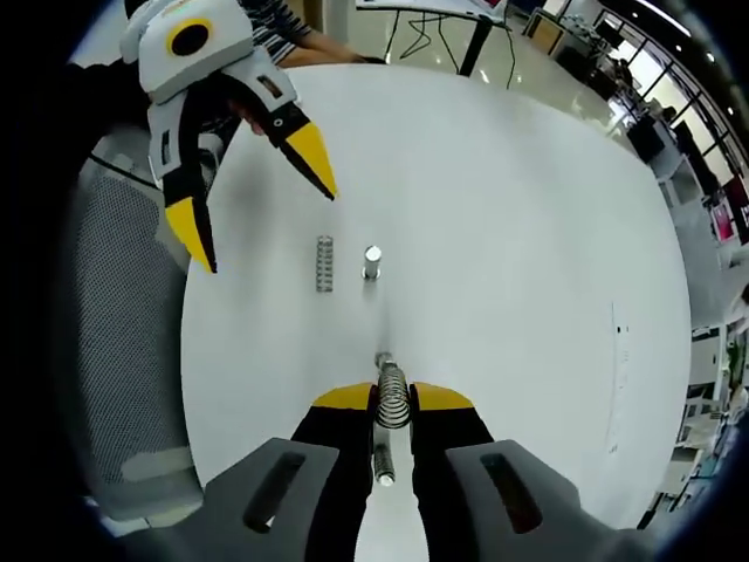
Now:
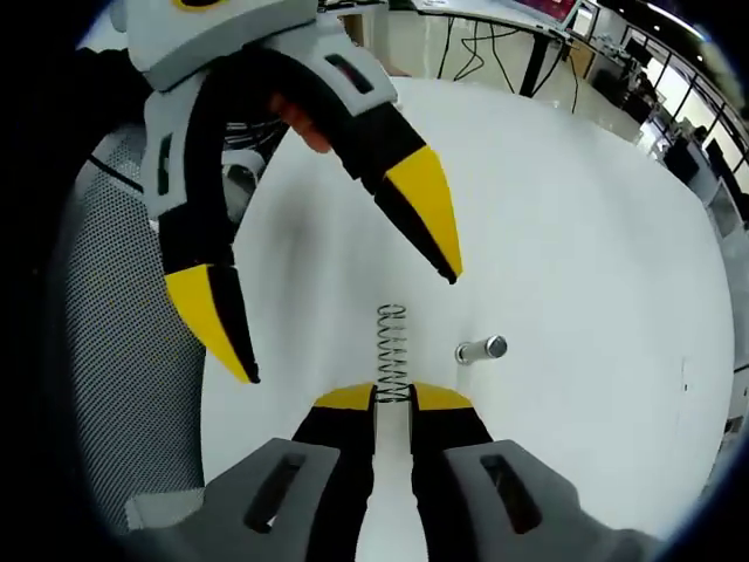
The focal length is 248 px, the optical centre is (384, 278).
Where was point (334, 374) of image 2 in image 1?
[274, 295]
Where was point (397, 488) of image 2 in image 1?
[327, 388]
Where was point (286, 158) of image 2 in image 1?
[238, 141]
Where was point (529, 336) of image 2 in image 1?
[425, 262]
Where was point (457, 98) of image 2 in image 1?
[385, 78]
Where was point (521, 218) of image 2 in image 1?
[424, 173]
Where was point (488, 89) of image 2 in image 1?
[419, 67]
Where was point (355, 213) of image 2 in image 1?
[289, 179]
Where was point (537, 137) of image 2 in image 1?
[456, 107]
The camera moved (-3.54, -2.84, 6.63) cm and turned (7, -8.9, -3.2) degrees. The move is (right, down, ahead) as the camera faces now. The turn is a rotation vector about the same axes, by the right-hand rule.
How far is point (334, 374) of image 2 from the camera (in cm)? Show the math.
In image 1: (274, 295)
Lens distortion: too large to triangulate
Depth ≈ 16.4 cm
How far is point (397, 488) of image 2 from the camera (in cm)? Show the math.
In image 1: (327, 388)
Lens distortion: too large to triangulate
Depth ≈ 12.9 cm
